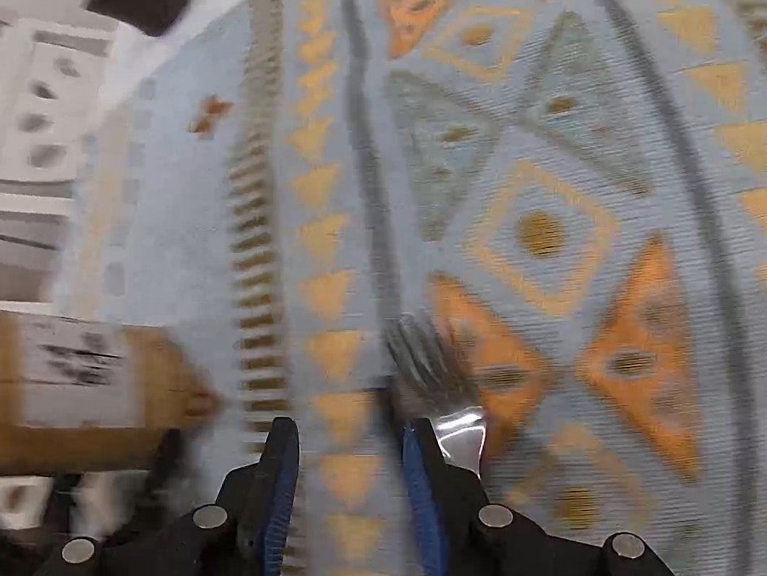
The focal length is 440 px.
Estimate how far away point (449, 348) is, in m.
0.164
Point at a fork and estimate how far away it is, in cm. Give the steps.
Pixel: (430, 364)
Edge pixels: (422, 404), (472, 379)
Apparent span = √((472 - 422)² + (404 - 379)²) = 56 px
Real span ≈ 2.2 cm
Distance = focal length × real span / apparent span = 440 × 2.2 / 56 = 17.3 cm
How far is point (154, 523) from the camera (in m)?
0.205
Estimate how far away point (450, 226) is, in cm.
16.8
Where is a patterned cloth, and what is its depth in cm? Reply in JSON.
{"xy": [589, 111], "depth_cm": 13.6}
